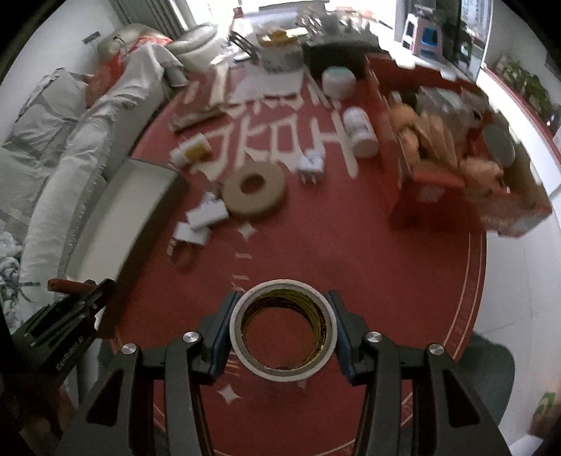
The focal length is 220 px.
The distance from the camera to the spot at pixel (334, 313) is 9.0 cm.
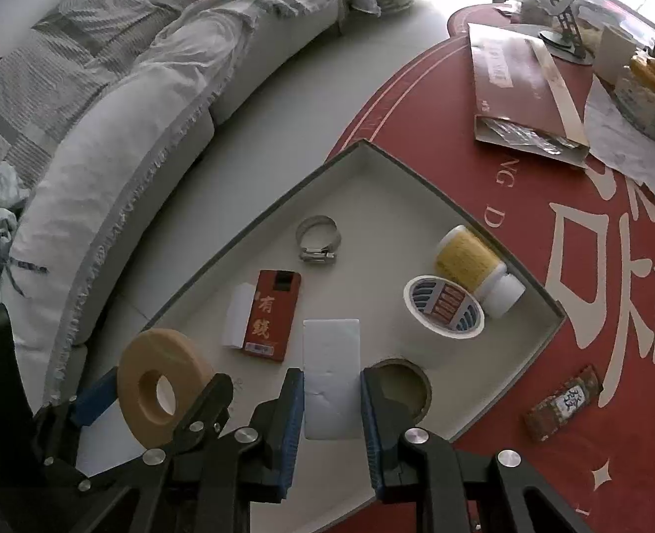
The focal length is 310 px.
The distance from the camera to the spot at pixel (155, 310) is 82.4 cm.
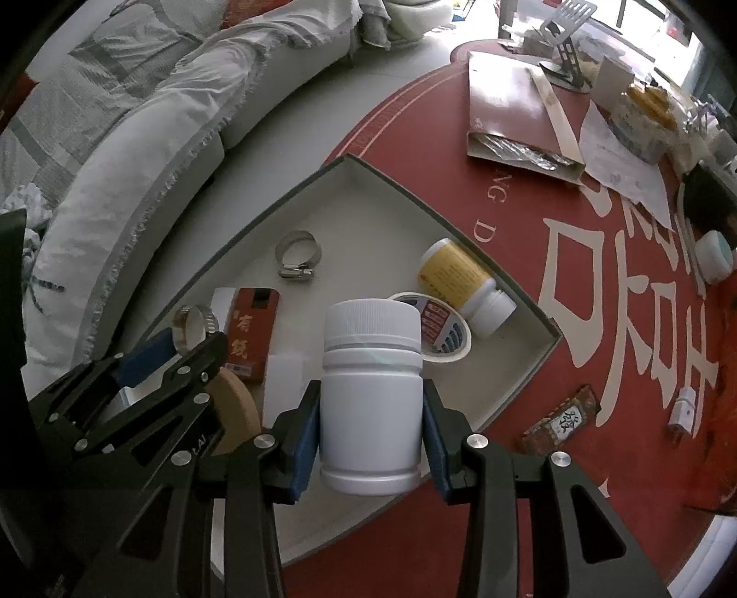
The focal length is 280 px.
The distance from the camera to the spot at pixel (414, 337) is 10.0 cm.
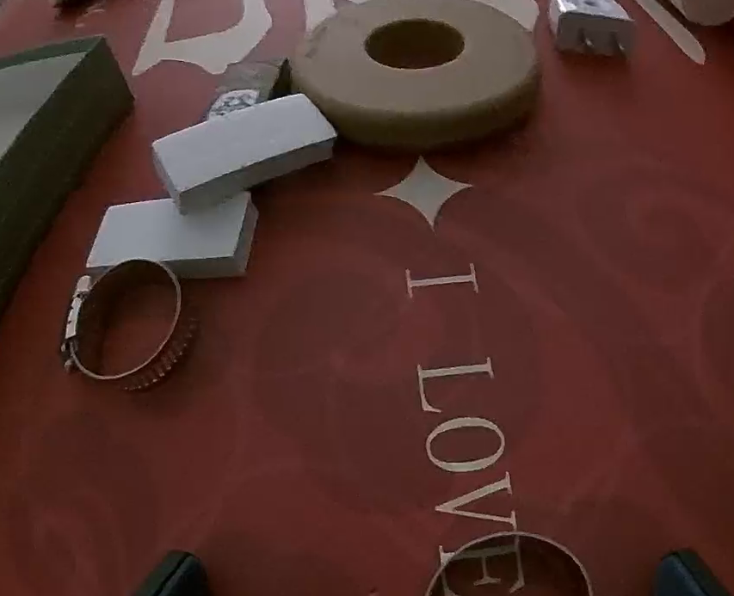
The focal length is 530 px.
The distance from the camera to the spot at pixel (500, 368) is 12.3 cm.
